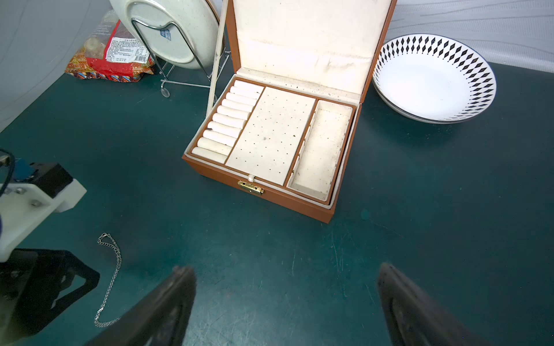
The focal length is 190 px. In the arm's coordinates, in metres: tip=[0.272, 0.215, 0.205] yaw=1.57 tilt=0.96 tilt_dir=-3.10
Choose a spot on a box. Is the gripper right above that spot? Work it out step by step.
Box: at (270, 134)
Where the gripper would land: (292, 280)
Gap right in the picture: about -0.029 m
Gap up in the picture: about 0.187 m
Picture right, in the arm's axes = (cos(yaw), sin(yaw)) = (cos(1.57), sin(1.57)) = (0.001, 1.000)
Picture up, in the arm's axes = (-sin(yaw), cos(yaw)) = (-1.000, 0.001)
Move = gap right * picture right + gap up * picture up = -0.029 * (0.001, 1.000) + 0.187 * (-1.000, 0.001) = (-0.187, -0.029) m
Target = tip + move = (0.272, 0.215) + (-0.187, -0.029) = (0.085, 0.186) m
Distance to move = sqrt((-0.187)^2 + (-0.029)^2) = 0.189 m
Lined up (within 0.02 m)? 0.189 >= 0.02, so no
